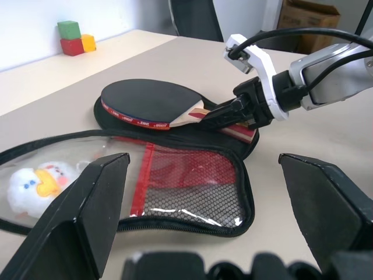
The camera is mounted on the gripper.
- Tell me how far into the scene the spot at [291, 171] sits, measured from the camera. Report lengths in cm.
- Roughly 9.5 cm.
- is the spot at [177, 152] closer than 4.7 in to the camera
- No.
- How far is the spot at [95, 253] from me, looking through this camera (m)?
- Roughly 0.066 m.
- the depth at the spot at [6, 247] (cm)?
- Roughly 19.5 cm.
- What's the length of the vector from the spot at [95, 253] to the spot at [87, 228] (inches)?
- Roughly 0.4 in.
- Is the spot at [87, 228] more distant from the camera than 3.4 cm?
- Yes.
